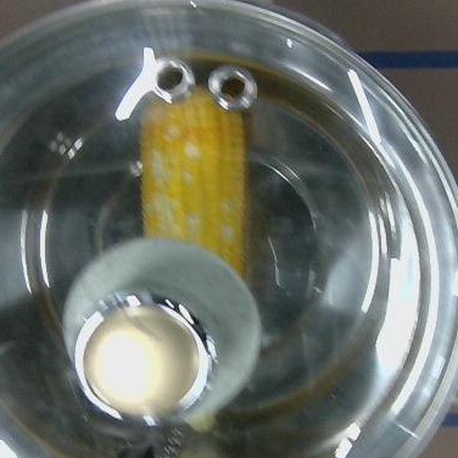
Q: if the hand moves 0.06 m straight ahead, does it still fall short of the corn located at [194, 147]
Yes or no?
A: Yes.
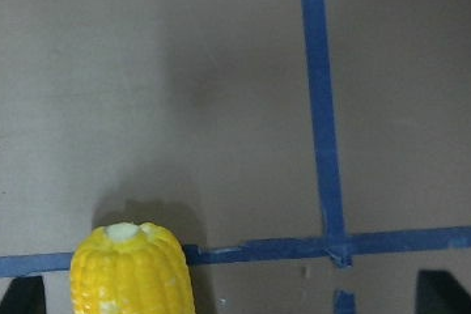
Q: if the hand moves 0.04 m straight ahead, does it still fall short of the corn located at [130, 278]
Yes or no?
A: Yes.
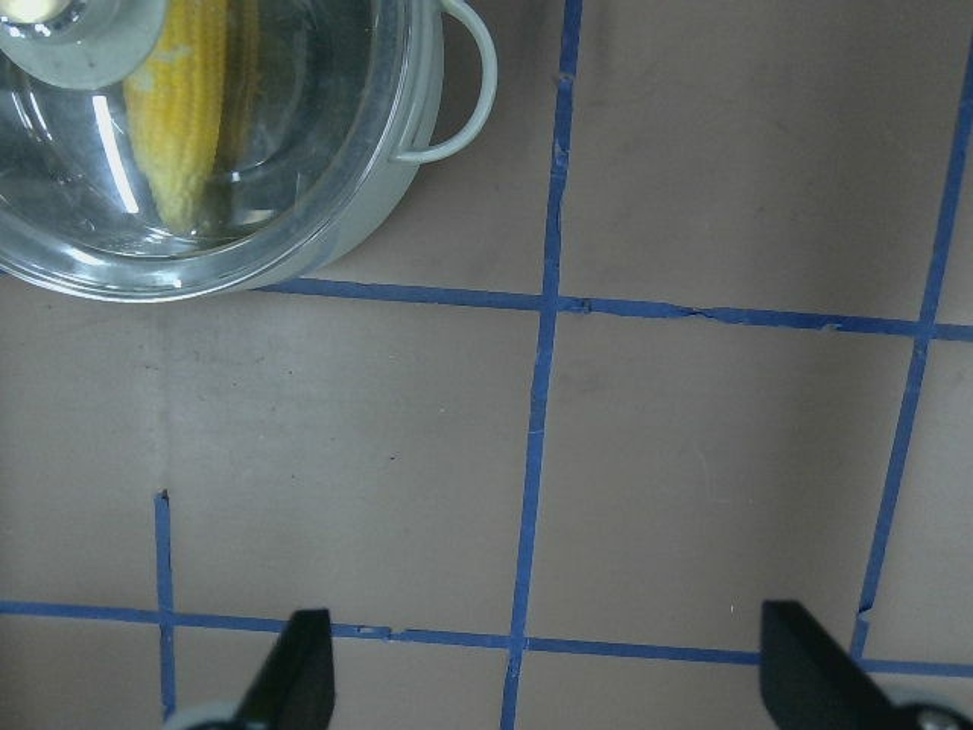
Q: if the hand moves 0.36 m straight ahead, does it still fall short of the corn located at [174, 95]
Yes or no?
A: No.
